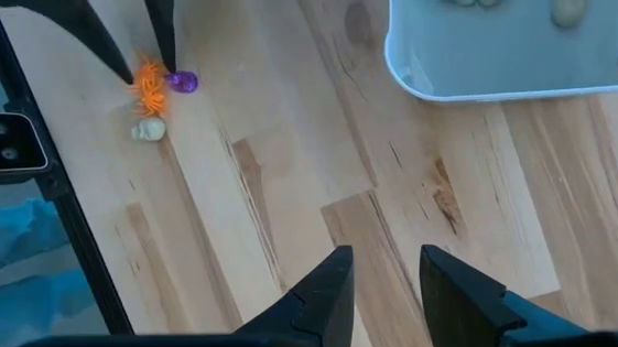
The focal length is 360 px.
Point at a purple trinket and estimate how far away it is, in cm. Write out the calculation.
Pixel: (181, 80)
Endpoints: (167, 82), (197, 82)
Size in pixels = 197 - 167 = 30 px
True size ≈ 2.2 cm
Distance = focal length · true size / size in pixels = 360 · 2.2 / 30 = 26.4 cm
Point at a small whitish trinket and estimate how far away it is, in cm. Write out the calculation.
Pixel: (149, 131)
Endpoints: (132, 128), (165, 128)
Size in pixels = 165 - 132 = 33 px
True size ≈ 2.3 cm
Distance = focal length · true size / size in pixels = 360 · 2.3 / 33 = 25.1 cm
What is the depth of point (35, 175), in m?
0.263
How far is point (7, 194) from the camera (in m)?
0.277
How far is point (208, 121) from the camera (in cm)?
25.3
